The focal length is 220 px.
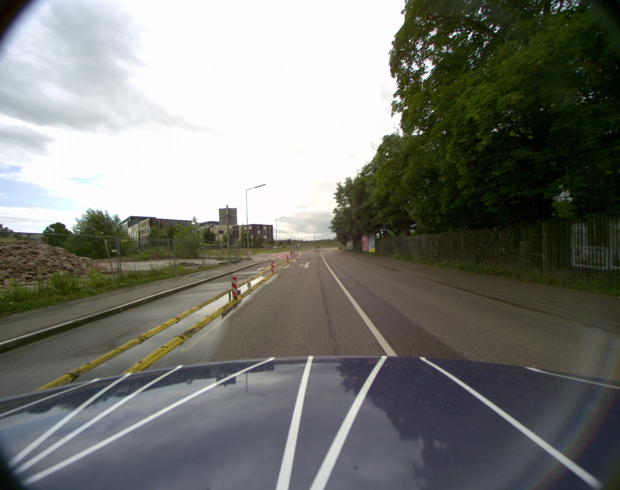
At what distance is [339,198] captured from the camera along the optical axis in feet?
116

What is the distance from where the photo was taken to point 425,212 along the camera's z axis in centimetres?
1062

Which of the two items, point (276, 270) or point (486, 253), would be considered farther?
point (276, 270)

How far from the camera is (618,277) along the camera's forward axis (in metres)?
5.48

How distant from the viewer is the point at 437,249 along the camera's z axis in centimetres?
1349

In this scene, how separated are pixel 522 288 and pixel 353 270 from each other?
8.13 m

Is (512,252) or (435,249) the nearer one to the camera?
(512,252)

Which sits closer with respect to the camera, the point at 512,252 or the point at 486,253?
the point at 512,252

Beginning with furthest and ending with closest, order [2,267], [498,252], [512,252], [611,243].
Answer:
[2,267], [498,252], [512,252], [611,243]

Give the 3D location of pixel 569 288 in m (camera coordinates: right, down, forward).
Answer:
(7.30, 1.17, 6.16)

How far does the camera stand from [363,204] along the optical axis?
884 inches

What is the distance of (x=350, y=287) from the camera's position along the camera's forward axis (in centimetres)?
858

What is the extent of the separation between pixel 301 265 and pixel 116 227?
41.7 metres

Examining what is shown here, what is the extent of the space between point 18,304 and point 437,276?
14004 millimetres

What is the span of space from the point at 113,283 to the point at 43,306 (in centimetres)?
260

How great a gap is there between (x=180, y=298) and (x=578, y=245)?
41.2 ft

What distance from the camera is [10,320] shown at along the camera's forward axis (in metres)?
5.19

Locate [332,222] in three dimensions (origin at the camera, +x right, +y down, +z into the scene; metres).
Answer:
(3.79, -4.51, 39.21)

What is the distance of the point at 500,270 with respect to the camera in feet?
28.9

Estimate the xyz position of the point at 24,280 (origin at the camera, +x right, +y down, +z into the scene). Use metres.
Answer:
(-13.10, 1.48, 9.96)

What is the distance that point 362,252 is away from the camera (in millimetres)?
32744

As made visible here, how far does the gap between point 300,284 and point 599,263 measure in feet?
29.4

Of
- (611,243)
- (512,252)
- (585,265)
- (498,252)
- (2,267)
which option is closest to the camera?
(611,243)
